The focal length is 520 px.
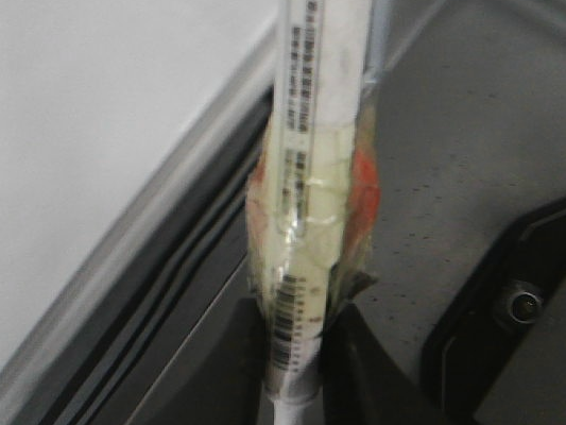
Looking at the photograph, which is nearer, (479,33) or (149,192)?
(149,192)

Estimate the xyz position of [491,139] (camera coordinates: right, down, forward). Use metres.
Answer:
(0.412, -0.144, 1.025)

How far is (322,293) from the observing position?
4.01 inches

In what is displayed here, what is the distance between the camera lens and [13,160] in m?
0.20

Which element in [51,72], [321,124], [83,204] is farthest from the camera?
[83,204]

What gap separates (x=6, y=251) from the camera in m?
0.21

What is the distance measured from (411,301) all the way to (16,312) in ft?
2.85

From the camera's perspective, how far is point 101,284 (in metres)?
0.25

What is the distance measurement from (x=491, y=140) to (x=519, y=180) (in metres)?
0.09

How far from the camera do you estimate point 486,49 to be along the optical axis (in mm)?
1049

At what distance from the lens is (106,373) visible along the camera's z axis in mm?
428

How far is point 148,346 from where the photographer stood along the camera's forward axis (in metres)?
0.47

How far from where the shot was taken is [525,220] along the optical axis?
3.128ft

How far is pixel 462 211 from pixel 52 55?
36.78 inches

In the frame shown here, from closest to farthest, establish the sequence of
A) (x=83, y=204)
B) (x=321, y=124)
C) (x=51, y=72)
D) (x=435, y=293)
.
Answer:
(x=321, y=124) → (x=51, y=72) → (x=83, y=204) → (x=435, y=293)

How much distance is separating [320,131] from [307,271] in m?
0.03

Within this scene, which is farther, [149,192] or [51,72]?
[149,192]

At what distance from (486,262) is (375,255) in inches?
8.09

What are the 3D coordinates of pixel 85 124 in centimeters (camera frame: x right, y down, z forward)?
(-7.8, -3.5, 20.9)

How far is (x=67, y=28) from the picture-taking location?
0.19 meters

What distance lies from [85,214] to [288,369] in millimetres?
148

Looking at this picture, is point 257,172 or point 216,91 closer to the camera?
point 257,172

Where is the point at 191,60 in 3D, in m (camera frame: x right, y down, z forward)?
(-0.039, -0.066, 0.224)
